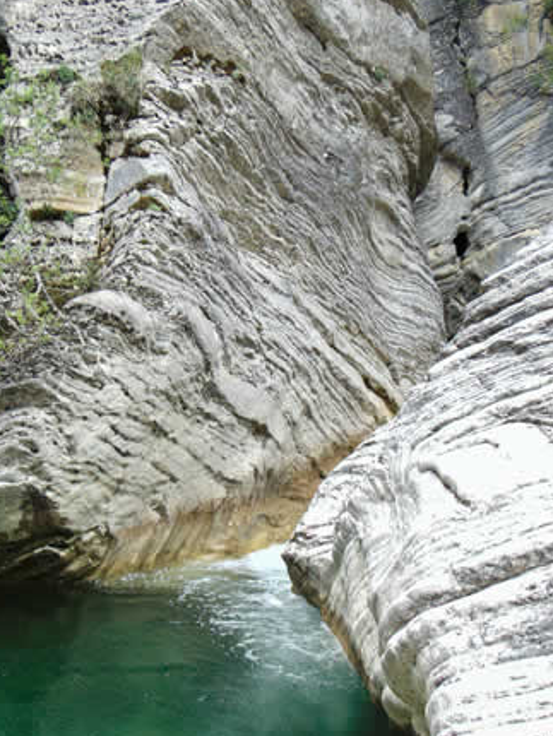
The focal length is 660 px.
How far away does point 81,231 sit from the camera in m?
7.33

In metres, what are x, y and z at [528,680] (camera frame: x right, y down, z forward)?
(0.89, 1.11, 2.27)

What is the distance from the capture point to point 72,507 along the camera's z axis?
18.2 feet

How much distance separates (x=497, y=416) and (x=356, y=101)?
31.2ft

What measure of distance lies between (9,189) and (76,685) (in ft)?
18.4

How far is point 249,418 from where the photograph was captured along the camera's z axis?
24.1ft

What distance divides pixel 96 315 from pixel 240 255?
2618 millimetres

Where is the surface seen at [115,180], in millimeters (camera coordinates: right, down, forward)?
(-1820, -2106, 7672)

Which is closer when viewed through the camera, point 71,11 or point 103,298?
point 103,298

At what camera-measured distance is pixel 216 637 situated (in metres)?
5.41

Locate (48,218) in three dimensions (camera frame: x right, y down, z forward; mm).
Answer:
(-2485, -1621, 7379)

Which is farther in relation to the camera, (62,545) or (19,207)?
(19,207)

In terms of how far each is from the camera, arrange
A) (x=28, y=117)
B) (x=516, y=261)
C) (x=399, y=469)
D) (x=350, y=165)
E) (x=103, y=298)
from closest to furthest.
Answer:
1. (x=399, y=469)
2. (x=516, y=261)
3. (x=103, y=298)
4. (x=28, y=117)
5. (x=350, y=165)

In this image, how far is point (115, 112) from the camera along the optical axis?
8094 mm

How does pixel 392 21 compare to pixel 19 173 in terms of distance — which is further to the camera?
pixel 392 21

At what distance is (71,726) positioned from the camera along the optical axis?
3.94m

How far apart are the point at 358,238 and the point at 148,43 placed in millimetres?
4454

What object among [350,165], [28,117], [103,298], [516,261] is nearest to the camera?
[516,261]

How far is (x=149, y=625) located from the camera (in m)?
5.45

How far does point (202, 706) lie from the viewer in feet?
14.2

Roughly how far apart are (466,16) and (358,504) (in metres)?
15.6

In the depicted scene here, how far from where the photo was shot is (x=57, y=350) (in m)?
6.11

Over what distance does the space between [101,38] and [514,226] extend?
8.80 m
